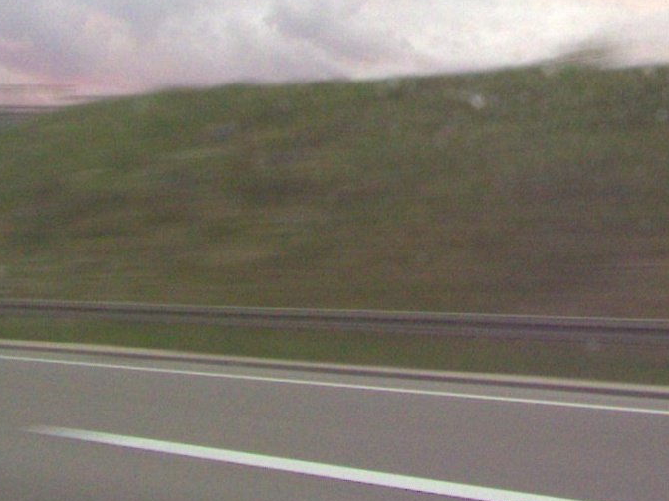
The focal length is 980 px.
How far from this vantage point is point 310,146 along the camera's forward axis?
2681cm

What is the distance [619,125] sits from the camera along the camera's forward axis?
2020 cm

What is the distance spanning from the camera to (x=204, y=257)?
937 inches

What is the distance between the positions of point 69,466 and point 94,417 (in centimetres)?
244

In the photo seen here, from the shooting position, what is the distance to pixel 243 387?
12026mm

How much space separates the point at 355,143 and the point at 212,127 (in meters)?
7.28

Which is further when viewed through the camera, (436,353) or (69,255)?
(69,255)

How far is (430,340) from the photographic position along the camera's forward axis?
15024 millimetres

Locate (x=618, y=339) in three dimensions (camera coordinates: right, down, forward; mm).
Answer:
(3499, 1068, 11750)

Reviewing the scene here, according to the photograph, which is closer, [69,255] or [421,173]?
[421,173]

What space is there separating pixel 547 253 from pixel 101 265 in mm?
12595

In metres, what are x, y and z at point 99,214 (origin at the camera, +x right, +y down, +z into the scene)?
(-6.21, -0.96, 28.95)

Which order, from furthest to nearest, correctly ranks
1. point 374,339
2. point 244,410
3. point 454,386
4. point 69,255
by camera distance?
point 69,255 → point 374,339 → point 454,386 → point 244,410

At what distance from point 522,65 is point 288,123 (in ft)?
23.1

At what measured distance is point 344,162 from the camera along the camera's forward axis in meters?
24.5

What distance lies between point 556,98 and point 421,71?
301 inches

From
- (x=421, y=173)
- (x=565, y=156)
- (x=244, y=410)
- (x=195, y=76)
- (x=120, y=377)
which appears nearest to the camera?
(x=244, y=410)

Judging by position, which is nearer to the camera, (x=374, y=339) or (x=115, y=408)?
(x=115, y=408)

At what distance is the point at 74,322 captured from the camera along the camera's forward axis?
21962 millimetres

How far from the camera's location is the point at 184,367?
14.4 metres

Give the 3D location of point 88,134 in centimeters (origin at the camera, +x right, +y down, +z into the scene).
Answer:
(-827, -388, 3694)

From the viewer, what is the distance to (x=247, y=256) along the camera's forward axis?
22.7 meters

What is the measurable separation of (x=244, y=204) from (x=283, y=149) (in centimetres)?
285
